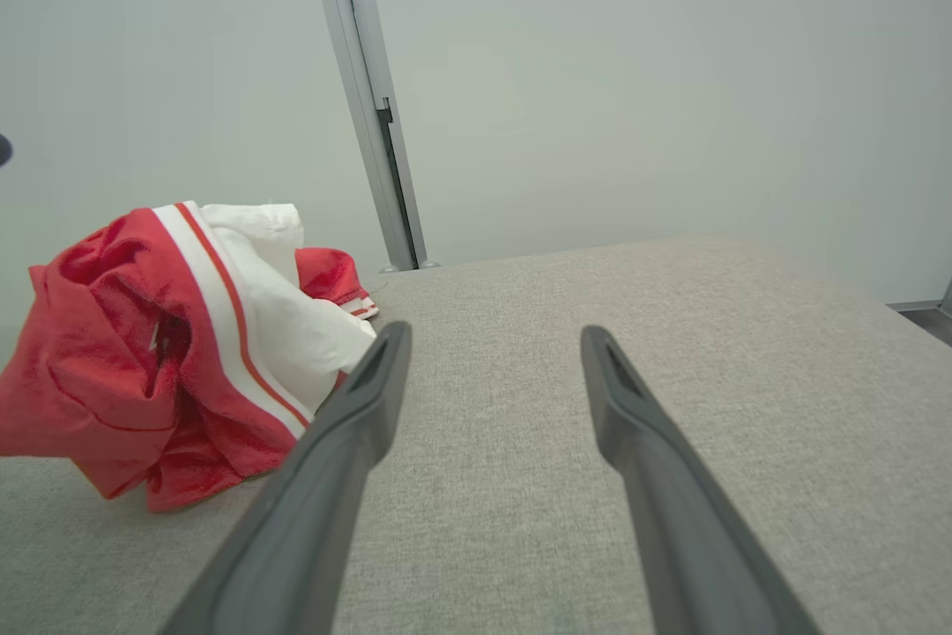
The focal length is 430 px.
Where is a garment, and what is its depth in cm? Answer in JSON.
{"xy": [160, 353], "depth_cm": 17.2}
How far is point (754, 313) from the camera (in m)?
0.307
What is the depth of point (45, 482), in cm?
22.6
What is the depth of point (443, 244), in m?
0.726
